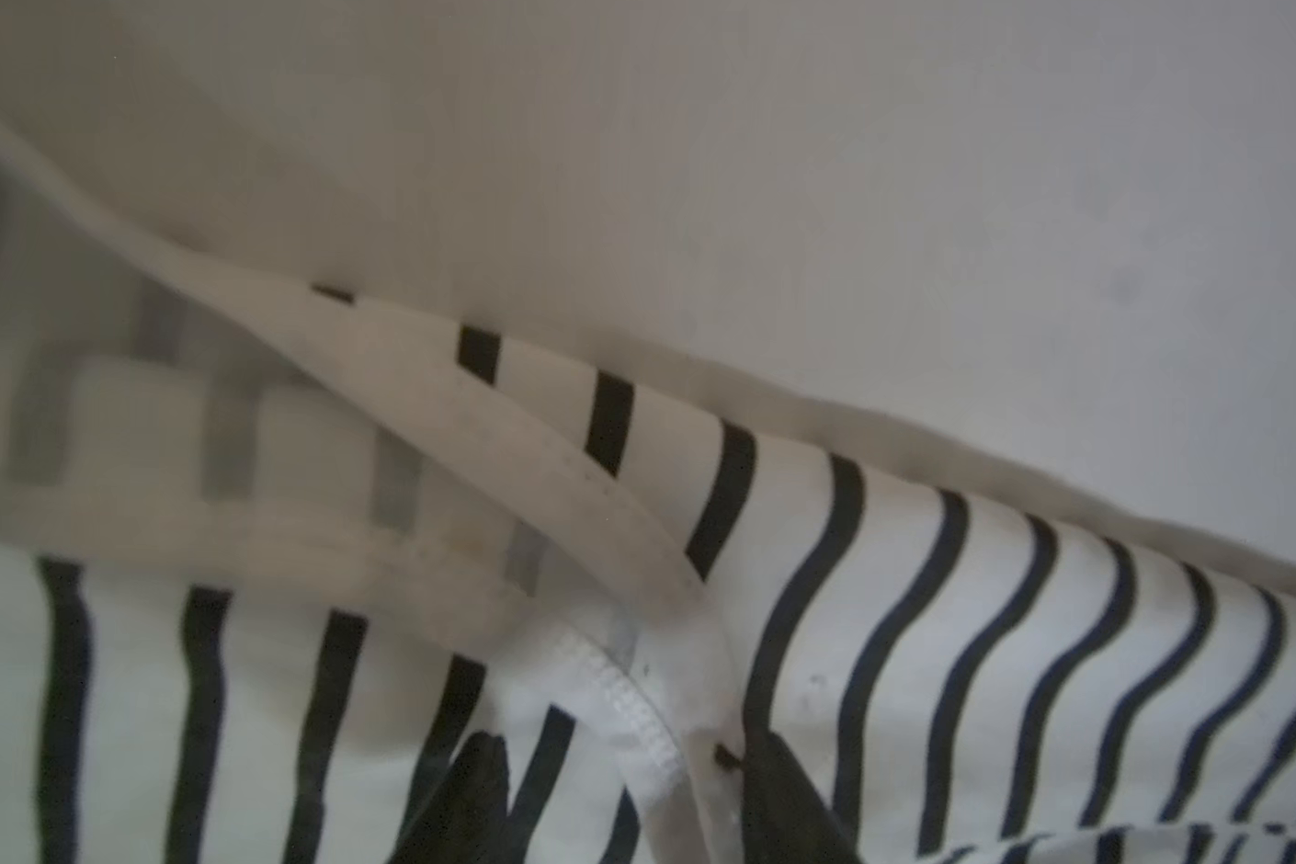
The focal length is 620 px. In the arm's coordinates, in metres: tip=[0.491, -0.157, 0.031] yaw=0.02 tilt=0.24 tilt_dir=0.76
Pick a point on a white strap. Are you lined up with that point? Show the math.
White strap: pixel (665, 786)
Where the gripper would land: (622, 776)
Gap right in the picture ≈ 0.006 m
Gap up in the picture ≈ 0.000 m
Picture right, in the arm's axes = (cos(yaw), sin(yaw)) = (cos(0.02), sin(0.02)) = (1.000, 0.020)
Picture up, in the arm's axes = (-sin(yaw), cos(yaw)) = (-0.020, 1.000)
Move = gap right · picture right + gap up · picture up = 0.006 · (1.000, 0.020) + 0.000 · (-0.020, 1.000) = (0.006, 0.000) m
Target = tip + move = (0.491, -0.157) + (0.006, 0.000) = (0.497, -0.157) m
Distance to move = √(0.006² + 0.000²) = 0.006 m
Lined up (within 0.02 m)? 0.006 < 0.02, so yes
